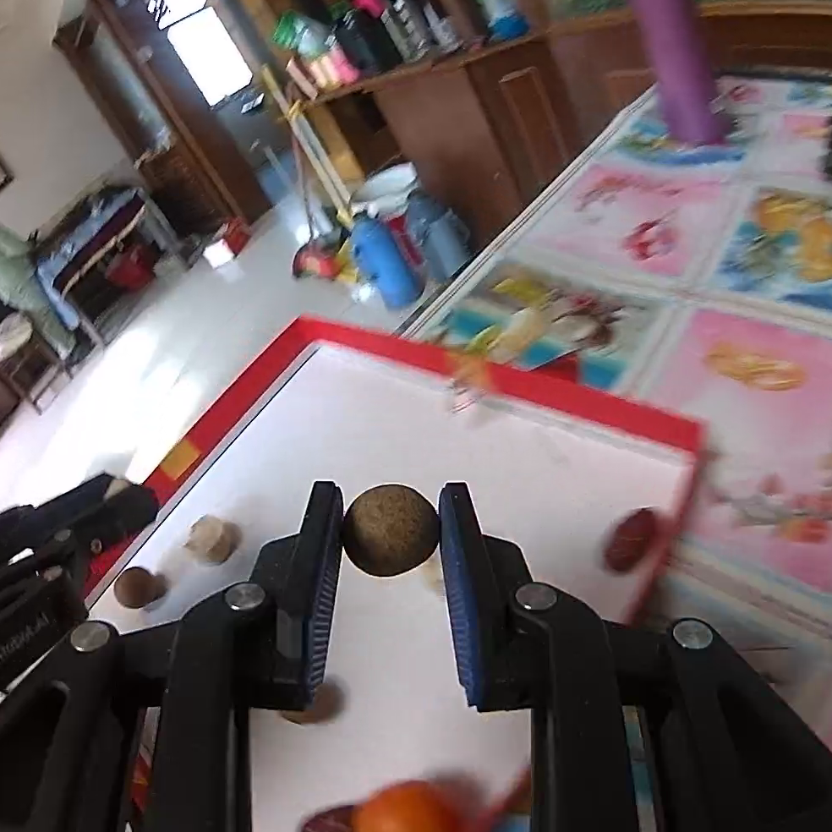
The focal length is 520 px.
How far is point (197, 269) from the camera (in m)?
3.417
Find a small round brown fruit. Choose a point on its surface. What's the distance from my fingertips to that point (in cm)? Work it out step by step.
Where the fingertips would meet: at (394, 505), depth ≈ 12.9 cm
Small round brown fruit: at (388, 524), depth ≈ 11.2 cm
Forward = object depth - fingertip depth = 11.2 - 12.9 = -1.7 cm
Right of the fingertips ≈ -0.1 cm
Down from the fingertips ≈ 0.0 cm
Straight-line distance = sqrt(forward^2 + right^2 + down^2) = sqrt((-1.7)^2 + (-0.1)^2 + 0.0^2) = 1.7 cm
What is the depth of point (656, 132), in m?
0.414
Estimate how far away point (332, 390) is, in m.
0.323
